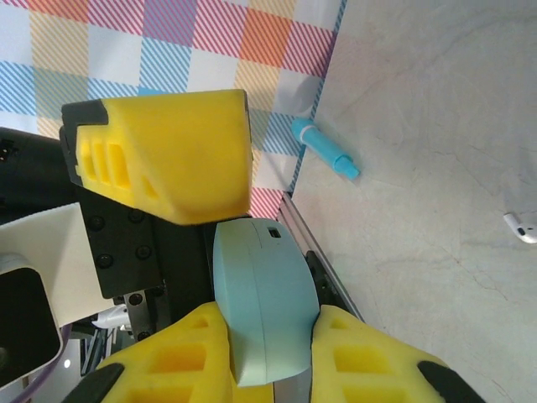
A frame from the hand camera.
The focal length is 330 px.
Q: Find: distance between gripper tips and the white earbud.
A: 23.3 centimetres
